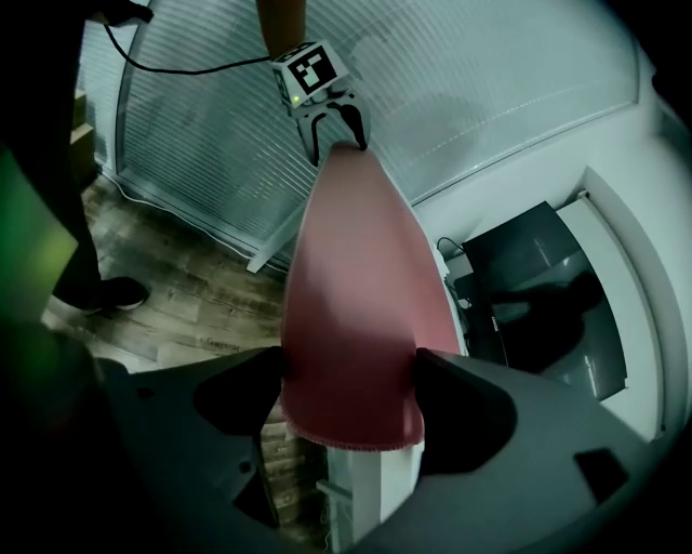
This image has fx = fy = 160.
estimated 3D distance, the spot at (464,235) to the spot at (444,184) - 0.368 meters
measured depth of the spot at (261,161) - 0.450 meters
estimated depth of the spot at (248,311) - 0.733 meters
